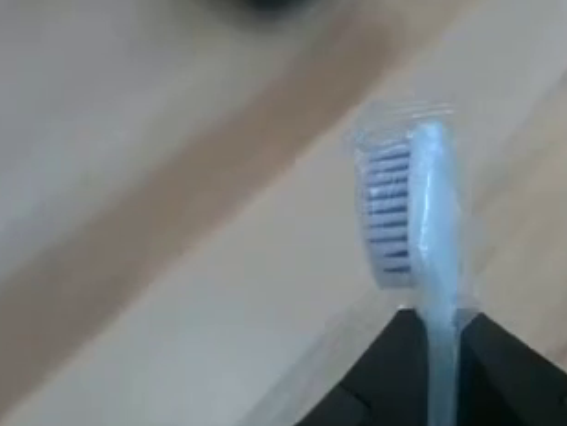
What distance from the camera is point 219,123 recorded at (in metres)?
0.197

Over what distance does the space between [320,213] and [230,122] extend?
0.043 meters

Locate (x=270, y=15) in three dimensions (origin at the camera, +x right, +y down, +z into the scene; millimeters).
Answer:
(-4, -70, 216)

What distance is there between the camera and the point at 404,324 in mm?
95

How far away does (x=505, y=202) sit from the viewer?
7.14 inches

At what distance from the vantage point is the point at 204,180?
187mm

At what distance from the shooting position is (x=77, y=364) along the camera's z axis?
0.163 meters

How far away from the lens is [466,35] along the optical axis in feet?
0.697

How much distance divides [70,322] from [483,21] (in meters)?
0.172

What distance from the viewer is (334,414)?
66 millimetres

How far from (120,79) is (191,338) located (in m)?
0.091

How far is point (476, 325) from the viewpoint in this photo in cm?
9.2

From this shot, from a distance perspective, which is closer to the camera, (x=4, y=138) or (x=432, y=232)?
(x=432, y=232)

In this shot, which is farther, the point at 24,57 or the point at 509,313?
the point at 24,57

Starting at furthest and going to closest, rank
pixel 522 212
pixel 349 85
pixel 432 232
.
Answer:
pixel 349 85 → pixel 522 212 → pixel 432 232

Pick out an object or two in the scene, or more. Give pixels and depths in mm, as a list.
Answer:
- wrapped toothbrush [411,215]: 105 mm

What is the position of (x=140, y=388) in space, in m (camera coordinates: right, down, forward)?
(-0.036, 0.045, 0.160)
